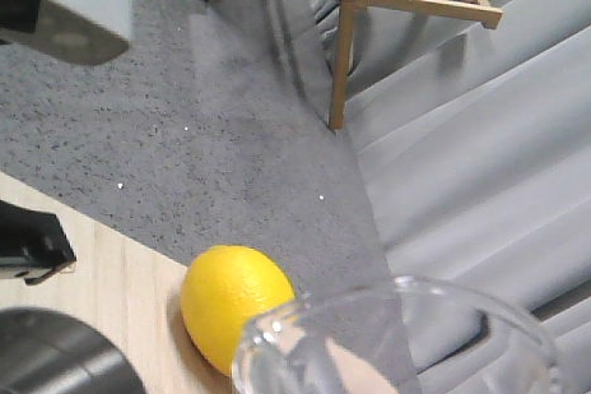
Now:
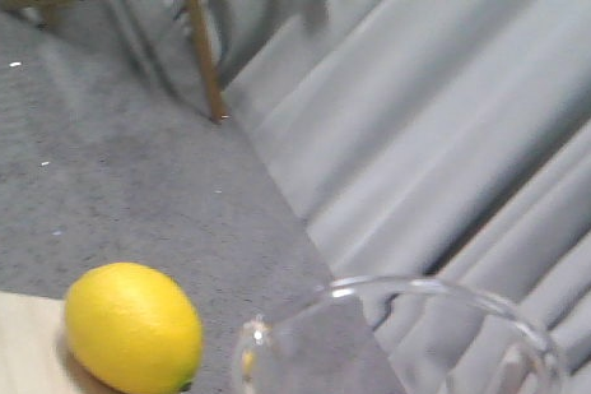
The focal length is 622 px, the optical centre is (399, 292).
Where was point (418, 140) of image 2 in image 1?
[519, 206]
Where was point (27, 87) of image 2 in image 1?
[187, 51]
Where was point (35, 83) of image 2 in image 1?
[194, 50]
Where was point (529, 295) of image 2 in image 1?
out of view
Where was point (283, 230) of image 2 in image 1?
[366, 250]
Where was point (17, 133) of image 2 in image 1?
[170, 92]
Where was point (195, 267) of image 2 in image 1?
[287, 263]
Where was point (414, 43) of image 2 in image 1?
[544, 116]
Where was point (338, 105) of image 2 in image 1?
[452, 149]
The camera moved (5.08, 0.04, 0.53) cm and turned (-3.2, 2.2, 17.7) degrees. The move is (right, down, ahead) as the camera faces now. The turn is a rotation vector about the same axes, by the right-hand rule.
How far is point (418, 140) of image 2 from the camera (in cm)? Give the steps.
In image 1: (519, 206)
Lens distortion: small
Corrected for the turn = (519, 206) rotated by (3.2, -2.2, -17.7) degrees = (459, 142)
Shift in x = 459 - 418 = 41 px
Pixels from centre = 459 - 399 = 60 px
Depth = (focal length * move right - pixels from centre * move ahead) / shift = (622 * 5.08 - 60 * 0.53) / 41 = (3159.76 - 31.8) / 41 = 3127.96 / 41 = 76.3 cm
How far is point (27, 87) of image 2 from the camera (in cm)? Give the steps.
In image 1: (187, 51)
Lens distortion: small
Corrected for the turn = (187, 51) rotated by (3.2, -2.2, -17.7) degrees = (84, 90)
Shift in x = 84 - 27 = 57 px
Pixels from centre = 84 - 399 = -315 px
Depth = (focal length * move right - pixels from centre * move ahead) / shift = (622 * 5.08 - (-315) * 0.53) / 57 = (3159.76 - (-166.95)) / 57 = 3326.71 / 57 = 58.4 cm
